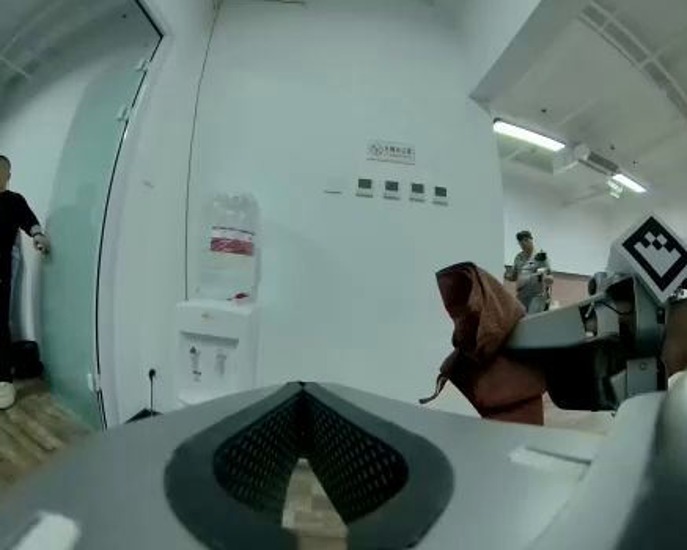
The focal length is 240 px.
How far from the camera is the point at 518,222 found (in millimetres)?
2777

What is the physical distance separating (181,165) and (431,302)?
151.5cm

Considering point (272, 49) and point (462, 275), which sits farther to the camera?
point (272, 49)

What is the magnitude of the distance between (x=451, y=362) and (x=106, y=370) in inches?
55.24

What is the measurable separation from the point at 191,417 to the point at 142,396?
1596 millimetres

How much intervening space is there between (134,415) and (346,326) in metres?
1.331

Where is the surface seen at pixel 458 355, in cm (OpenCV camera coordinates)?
(10.7, 7.4, 21.0)

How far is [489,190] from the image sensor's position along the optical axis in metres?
1.222

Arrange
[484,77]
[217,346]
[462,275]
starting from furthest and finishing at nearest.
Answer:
1. [484,77]
2. [217,346]
3. [462,275]

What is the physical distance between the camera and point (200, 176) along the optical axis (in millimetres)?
1051

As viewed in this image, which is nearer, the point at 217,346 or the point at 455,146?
the point at 217,346

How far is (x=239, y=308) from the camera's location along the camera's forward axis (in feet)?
2.774

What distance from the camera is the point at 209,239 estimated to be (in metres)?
0.824

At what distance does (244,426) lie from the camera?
0.066 meters

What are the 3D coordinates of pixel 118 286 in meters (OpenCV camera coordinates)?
(-1.077, 0.066, 0.838)

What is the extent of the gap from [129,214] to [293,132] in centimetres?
94.7

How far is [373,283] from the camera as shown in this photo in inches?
45.33

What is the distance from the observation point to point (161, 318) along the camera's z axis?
3.376 ft

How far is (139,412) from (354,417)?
65.32 inches

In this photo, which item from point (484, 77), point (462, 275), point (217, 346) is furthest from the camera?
point (484, 77)

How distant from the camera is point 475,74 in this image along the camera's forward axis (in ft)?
4.023

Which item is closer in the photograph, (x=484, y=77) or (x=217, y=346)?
(x=217, y=346)

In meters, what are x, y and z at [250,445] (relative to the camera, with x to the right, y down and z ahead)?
(-0.029, 0.058, 0.066)
